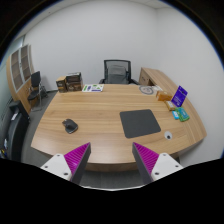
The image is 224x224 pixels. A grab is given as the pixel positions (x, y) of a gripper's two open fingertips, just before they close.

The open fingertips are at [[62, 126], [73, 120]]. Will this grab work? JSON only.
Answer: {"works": true}

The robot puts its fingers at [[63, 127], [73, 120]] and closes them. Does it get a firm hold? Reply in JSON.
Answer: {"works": true}

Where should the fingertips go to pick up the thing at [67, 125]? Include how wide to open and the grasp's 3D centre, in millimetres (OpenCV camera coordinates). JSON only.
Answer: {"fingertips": [[64, 127], [76, 122]], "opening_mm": 90, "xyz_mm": [-266, 87, 509]}

